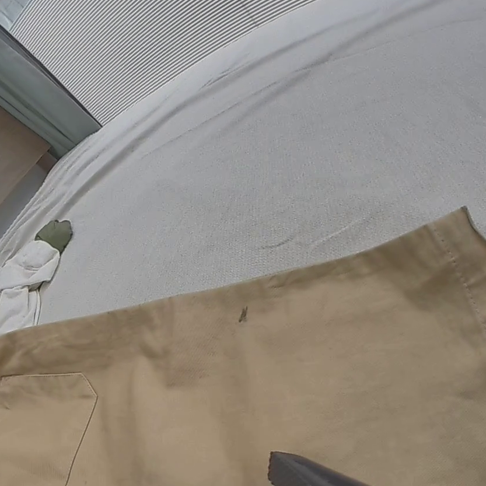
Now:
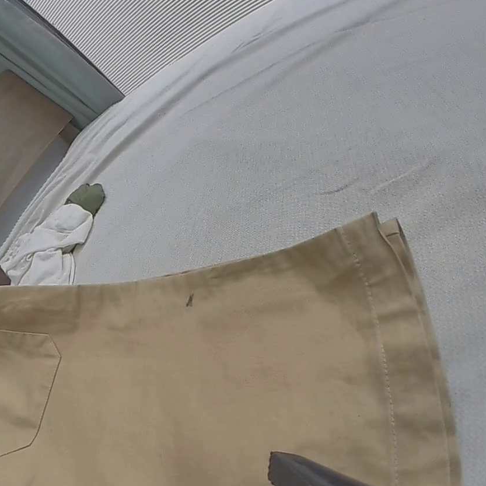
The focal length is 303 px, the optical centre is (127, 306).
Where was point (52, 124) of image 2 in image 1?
[30, 153]
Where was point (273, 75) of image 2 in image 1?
[235, 116]
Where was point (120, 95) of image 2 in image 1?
[97, 126]
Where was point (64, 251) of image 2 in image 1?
[30, 288]
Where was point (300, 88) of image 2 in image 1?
[257, 132]
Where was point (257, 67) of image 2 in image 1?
[221, 107]
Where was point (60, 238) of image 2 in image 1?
[28, 276]
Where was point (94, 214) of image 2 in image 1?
[61, 251]
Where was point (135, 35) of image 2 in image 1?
[112, 67]
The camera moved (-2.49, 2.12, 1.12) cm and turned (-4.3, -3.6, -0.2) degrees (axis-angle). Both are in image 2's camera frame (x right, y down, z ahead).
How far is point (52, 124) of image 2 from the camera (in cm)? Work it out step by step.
In image 1: (30, 153)
Lens distortion: too large to triangulate
Depth by eye ≈ 121.5 cm
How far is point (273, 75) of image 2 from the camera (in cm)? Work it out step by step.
In image 1: (235, 116)
Lens distortion: too large to triangulate
Depth by eye ≈ 31.2 cm
